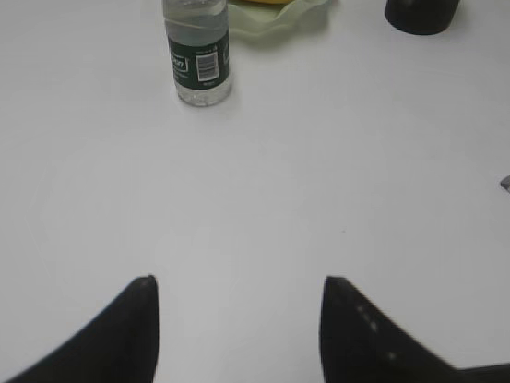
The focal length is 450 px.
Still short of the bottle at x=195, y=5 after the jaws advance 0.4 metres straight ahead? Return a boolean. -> false
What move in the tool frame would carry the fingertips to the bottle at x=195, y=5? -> It's 1.4 inches left, 3.2 inches up and 12.9 inches forward.
